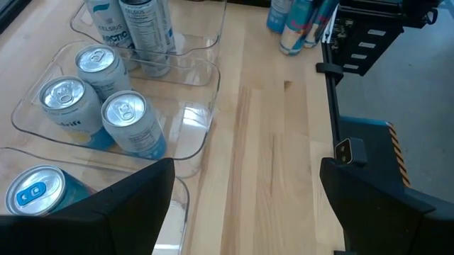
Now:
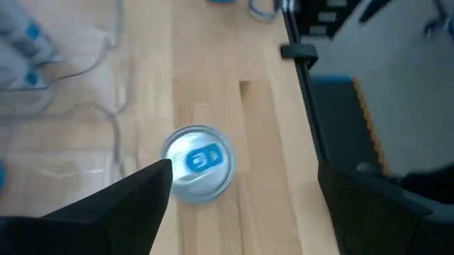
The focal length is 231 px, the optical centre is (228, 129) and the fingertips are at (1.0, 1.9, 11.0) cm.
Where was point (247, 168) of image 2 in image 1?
[282, 131]
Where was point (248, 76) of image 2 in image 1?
[291, 79]
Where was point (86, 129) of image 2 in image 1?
[184, 91]
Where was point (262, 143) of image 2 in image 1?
[294, 119]
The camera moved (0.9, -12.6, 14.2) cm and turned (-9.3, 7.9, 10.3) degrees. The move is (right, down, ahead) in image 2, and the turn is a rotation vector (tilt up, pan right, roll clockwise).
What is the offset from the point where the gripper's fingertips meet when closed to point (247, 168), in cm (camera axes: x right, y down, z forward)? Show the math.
Match in image 1: (282, 131)
Lens distortion: small
Without the rotation = (282, 131) rotated by (9.3, -7.9, -10.3) degrees = (246, 87)
Shift in y = 87 - 168 = -81 px
Pixels from centre = 87 - 129 = -42 px
Depth = (focal length · move down - pixels from centre · move ahead) / shift = (231 · (-12.6) - (-42) · 14.2) / (-81) = (-2910.6 - (-596.4)) / (-81) = -2314.2 / (-81) = 28.6 cm
Right of the camera = (x - centre x) · depth / focal length = (247 - 228) · 28.6 / 231 = 2.4 cm
Down from the camera = (y - centre y) · depth / focal length = (168 - 129) · 28.6 / 231 = 4.8 cm
Offset = (right, down, depth) - fingertips = (2.4, 4.8, 28.6) - (1.0, 1.9, 11.0) = (1.4, 2.9, 17.6) cm
Between the fingers? no
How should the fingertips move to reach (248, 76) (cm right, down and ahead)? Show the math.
Match in image 1: (291, 79)
Lens distortion: small
Without the rotation = (291, 79) rotated by (9.3, -7.9, -10.3) degrees = (247, 32)
Shift in y = 32 - 76 = -44 px
Pixels from centre = 32 - 129 = -97 px
Depth = (focal length · move down - pixels from centre · move ahead) / shift = (231 · (-12.6) - (-97) · 14.2) / (-44) = (-2910.6 - (-1377.4)) / (-44) = -1533.2 / (-44) = 34.8 cm
Right of the camera = (x - centre x) · depth / focal length = (248 - 228) · 34.8 / 231 = 3.0 cm
Down from the camera = (y - centre y) · depth / focal length = (76 - 129) · 34.8 / 231 = -8.0 cm
Offset = (right, down, depth) - fingertips = (3.0, -8.0, 34.8) - (1.0, 1.9, 11.0) = (2.0, -9.9, 23.8) cm
Between the fingers? no
